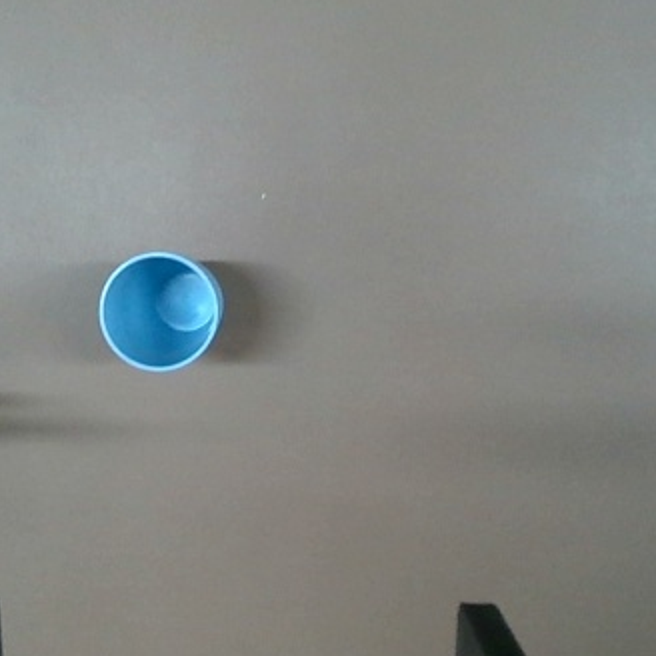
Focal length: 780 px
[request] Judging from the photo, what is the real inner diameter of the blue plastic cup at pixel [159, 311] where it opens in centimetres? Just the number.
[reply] 7.4
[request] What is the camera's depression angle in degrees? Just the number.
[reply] 84
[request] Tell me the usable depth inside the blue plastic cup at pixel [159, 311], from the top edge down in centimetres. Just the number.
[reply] 9.2
